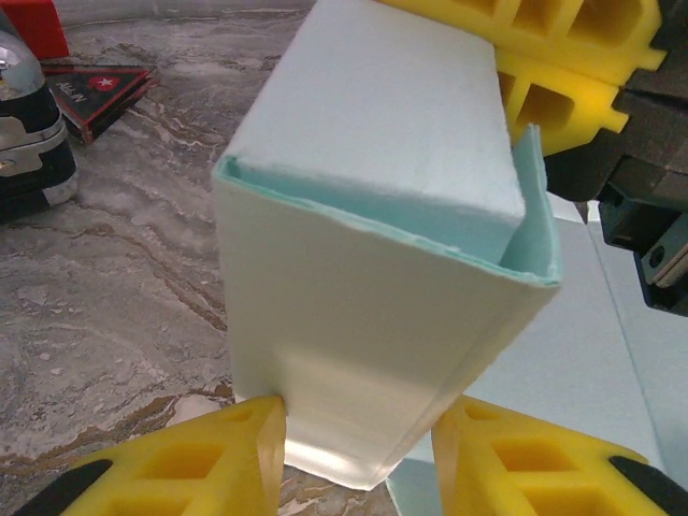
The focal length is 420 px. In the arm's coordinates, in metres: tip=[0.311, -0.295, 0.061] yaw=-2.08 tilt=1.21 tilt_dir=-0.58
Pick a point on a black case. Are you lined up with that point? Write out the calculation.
Black case: at (24, 151)
Going straight down, the gripper lands at: (355, 417)
Error right in the picture: about -0.113 m
Error up in the picture: about 0.083 m
Picture right, in the arm's axes = (cos(yaw), sin(yaw)) = (cos(-2.08), sin(-2.08)) = (-0.487, -0.873)
Picture up, in the arm's axes = (-sin(yaw), cos(yaw)) = (0.873, -0.487)
Move = error right * picture right + error up * picture up = -0.113 * (-0.487, -0.873) + 0.083 * (0.873, -0.487) = (0.127, 0.058) m
Goal = tip + move = (0.311, -0.295) + (0.127, 0.058) = (0.438, -0.237) m
Distance to move = sqrt(0.127^2 + 0.058^2) = 0.140 m
Lined up (within 0.02 m)? 0.140 >= 0.02, so no
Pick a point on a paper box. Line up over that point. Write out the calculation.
Paper box: at (366, 270)
Going straight down, the gripper lands at: (355, 417)
Error right in the picture: about -0.009 m, after correcting for the viewing angle (in raw pixels, the point is right of the landing spot)
Error up in the picture: about 0.000 m
Picture right, in the arm's axes = (cos(yaw), sin(yaw)) = (cos(-2.08), sin(-2.08)) = (-0.487, -0.873)
Picture up, in the arm's axes = (-sin(yaw), cos(yaw)) = (0.873, -0.487)
Move = error right * picture right + error up * picture up = -0.009 * (-0.487, -0.873) + 0.000 * (0.873, -0.487) = (0.004, 0.008) m
Goal = tip + move = (0.311, -0.295) + (0.004, 0.008) = (0.315, -0.287) m
Distance to move = sqrt(0.004^2 + 0.008^2) = 0.009 m
Already lined up (within 0.02 m)? 0.009 < 0.02, so yes
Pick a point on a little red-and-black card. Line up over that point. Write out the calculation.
Little red-and-black card: at (102, 91)
Going straight down, the gripper lands at: (355, 417)
Error right in the picture: about -0.127 m
Error up in the picture: about 0.170 m
Picture right, in the arm's axes = (cos(yaw), sin(yaw)) = (cos(-2.08), sin(-2.08)) = (-0.487, -0.873)
Picture up, in the arm's axes = (-sin(yaw), cos(yaw)) = (0.873, -0.487)
Move = error right * picture right + error up * picture up = -0.127 * (-0.487, -0.873) + 0.170 * (0.873, -0.487) = (0.210, 0.028) m
Goal = tip + move = (0.311, -0.295) + (0.210, 0.028) = (0.521, -0.267) m
Distance to move = sqrt(0.210^2 + 0.028^2) = 0.212 m
Already lined up (within 0.02 m)? 0.212 >= 0.02, so no
